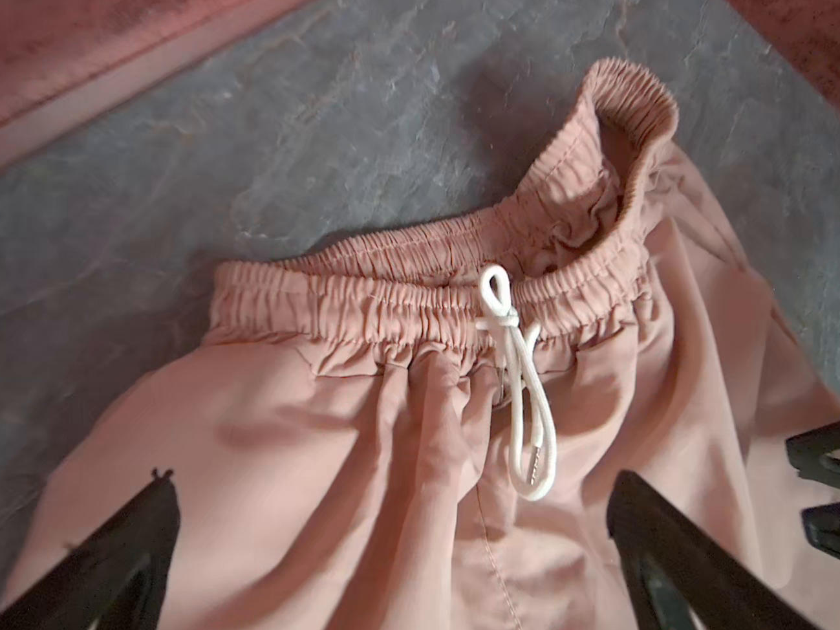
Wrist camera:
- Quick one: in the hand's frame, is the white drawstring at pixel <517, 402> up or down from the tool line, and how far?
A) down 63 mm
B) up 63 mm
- A) down 63 mm
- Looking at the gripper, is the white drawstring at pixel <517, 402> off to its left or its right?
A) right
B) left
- A) right
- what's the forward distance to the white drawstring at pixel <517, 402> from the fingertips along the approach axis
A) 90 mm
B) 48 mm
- A) 90 mm
